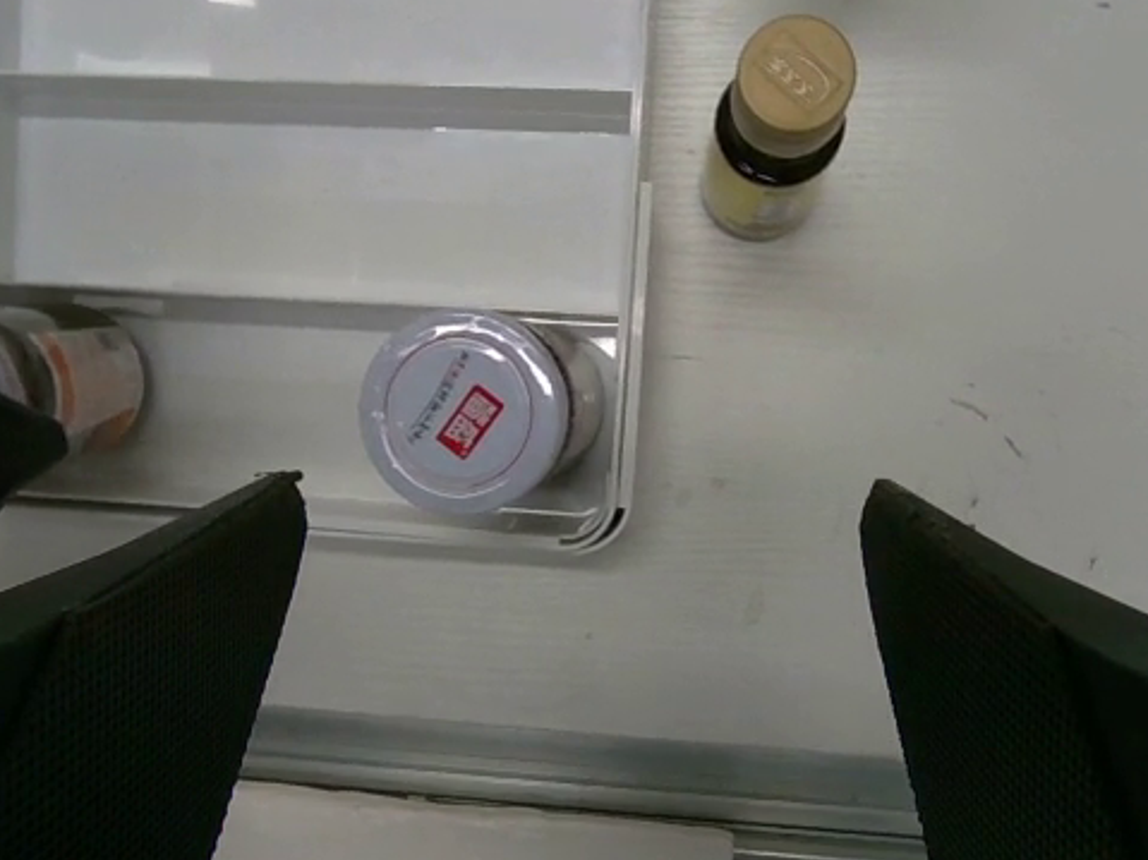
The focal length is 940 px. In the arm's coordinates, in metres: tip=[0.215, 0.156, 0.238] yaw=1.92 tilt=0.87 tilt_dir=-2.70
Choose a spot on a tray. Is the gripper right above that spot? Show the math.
Tray: at (300, 65)
Spot straight below the gripper: (663, 426)
Error right in the picture: about -0.147 m
Error up in the picture: about 0.144 m
Picture right, in the arm's axes = (cos(yaw), sin(yaw)) = (cos(1.92), sin(1.92)) = (-0.342, 0.940)
Picture up, in the arm's axes = (-sin(yaw), cos(yaw)) = (-0.940, -0.342)
Move = error right * picture right + error up * picture up = -0.147 * (-0.342, 0.940) + 0.144 * (-0.940, -0.342) = (-0.085, -0.187) m
Target = tip + move = (0.215, 0.156) + (-0.085, -0.187) = (0.130, -0.031) m
Distance to move = sqrt((-0.085)^2 + (-0.187)^2) = 0.205 m
Lined up (within 0.02 m)? 0.205 >= 0.02, so no
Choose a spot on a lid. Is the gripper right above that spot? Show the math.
Lid: at (466, 401)
Spot straight below the gripper: (663, 426)
Error right in the picture: about -0.052 m
Error up in the picture: about 0.012 m
Picture right, in the arm's axes = (cos(yaw), sin(yaw)) = (cos(1.92), sin(1.92)) = (-0.342, 0.940)
Picture up, in the arm's axes = (-sin(yaw), cos(yaw)) = (-0.940, -0.342)
Move = error right * picture right + error up * picture up = -0.052 * (-0.342, 0.940) + 0.012 * (-0.940, -0.342) = (0.007, -0.053) m
Target = tip + move = (0.215, 0.156) + (0.007, -0.053) = (0.222, 0.103) m
Distance to move = sqrt(0.007^2 + (-0.053)^2) = 0.053 m
Lined up (within 0.02 m)? 0.053 >= 0.02, so no
